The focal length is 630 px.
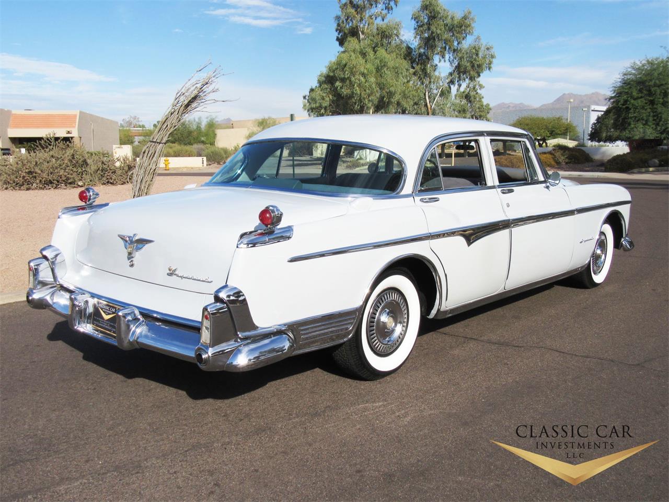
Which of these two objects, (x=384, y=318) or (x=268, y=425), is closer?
(x=268, y=425)

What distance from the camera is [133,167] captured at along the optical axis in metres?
20.6

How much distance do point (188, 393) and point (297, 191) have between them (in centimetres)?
158

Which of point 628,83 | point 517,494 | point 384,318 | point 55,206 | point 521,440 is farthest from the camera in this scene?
point 628,83

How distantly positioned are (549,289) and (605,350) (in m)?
2.05

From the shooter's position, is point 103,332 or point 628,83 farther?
point 628,83

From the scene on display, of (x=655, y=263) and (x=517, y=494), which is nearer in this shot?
(x=517, y=494)

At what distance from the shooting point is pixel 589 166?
124 ft

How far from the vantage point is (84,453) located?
3.26 meters

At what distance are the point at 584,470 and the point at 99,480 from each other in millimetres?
2398

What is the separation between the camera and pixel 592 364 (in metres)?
4.57

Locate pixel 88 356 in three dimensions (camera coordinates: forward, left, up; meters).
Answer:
(4.71, 1.85, -0.80)

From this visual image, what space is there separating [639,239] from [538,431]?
7.81 metres

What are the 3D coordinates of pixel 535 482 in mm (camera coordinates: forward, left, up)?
(3035, -972, -1118)

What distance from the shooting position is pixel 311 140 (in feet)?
16.0

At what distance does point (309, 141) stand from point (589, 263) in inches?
137

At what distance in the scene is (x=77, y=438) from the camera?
3.44m

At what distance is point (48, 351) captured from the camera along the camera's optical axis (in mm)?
4844

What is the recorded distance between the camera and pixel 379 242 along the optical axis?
401 cm

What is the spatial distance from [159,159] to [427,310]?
6.24 m

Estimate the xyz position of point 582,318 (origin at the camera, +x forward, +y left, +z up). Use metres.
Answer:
(5.74, -2.27, -0.62)

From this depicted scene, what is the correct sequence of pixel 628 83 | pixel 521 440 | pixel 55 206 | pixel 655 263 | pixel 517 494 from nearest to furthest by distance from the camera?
pixel 517 494 < pixel 521 440 < pixel 655 263 < pixel 55 206 < pixel 628 83

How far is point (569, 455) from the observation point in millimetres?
3322
